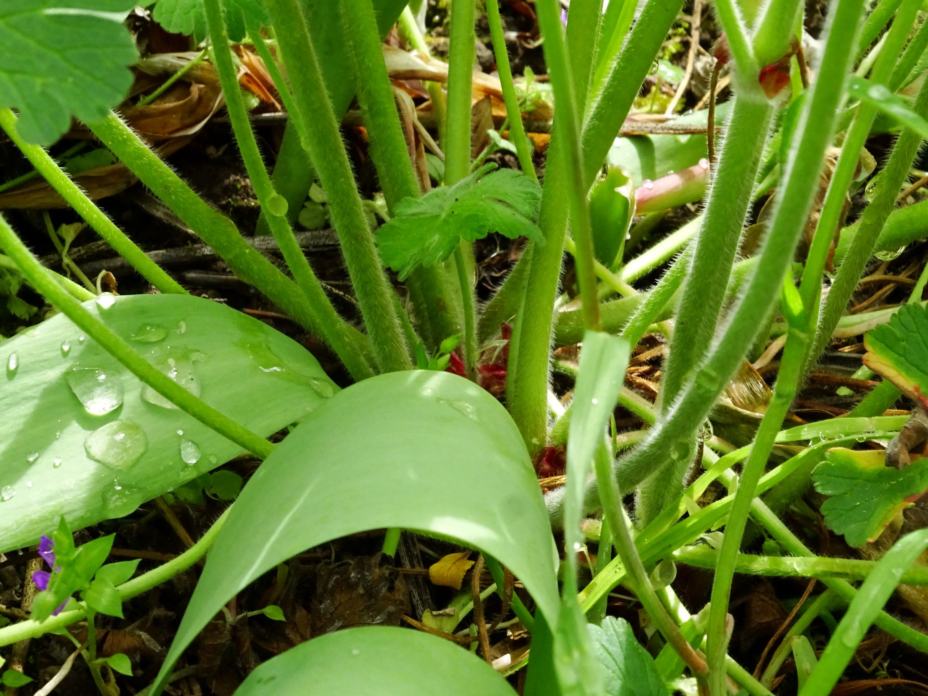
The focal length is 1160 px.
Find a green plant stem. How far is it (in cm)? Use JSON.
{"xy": [715, 241], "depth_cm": 14.5}
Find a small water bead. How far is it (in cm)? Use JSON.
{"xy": [117, 444], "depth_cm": 15.7}
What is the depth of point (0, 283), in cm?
20.6
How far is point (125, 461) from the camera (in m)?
0.155
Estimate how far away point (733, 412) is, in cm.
19.3
